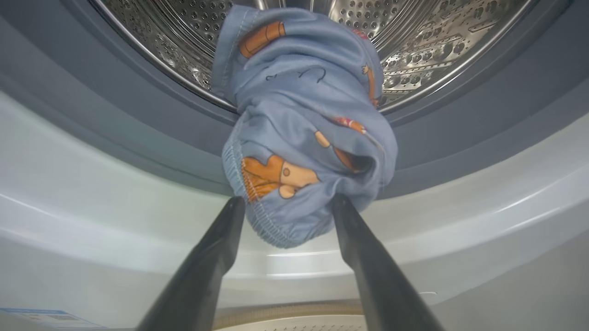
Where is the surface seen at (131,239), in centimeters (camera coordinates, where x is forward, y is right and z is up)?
(14.6, -10.8, -4.9)

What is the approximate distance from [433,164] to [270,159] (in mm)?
100

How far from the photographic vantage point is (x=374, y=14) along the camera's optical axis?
38.1 cm

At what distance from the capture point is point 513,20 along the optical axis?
149mm

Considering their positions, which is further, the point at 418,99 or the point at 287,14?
the point at 418,99

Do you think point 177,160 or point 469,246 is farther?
point 469,246

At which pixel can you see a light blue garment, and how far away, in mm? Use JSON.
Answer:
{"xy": [304, 138], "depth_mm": 104}

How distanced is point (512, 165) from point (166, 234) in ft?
0.790

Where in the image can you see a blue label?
(41, 315)

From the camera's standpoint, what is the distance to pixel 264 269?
0.181m

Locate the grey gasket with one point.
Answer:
[138, 114]

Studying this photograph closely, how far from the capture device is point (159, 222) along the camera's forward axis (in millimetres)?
146

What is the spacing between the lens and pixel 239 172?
107 millimetres

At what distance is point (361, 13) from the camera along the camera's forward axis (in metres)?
0.377

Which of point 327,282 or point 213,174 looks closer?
point 213,174

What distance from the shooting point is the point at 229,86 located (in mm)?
163

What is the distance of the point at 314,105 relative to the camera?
108 millimetres

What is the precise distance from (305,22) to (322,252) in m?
0.167

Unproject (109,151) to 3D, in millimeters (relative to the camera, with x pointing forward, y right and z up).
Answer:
(102, -87, 7)

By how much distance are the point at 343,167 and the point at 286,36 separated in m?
0.093
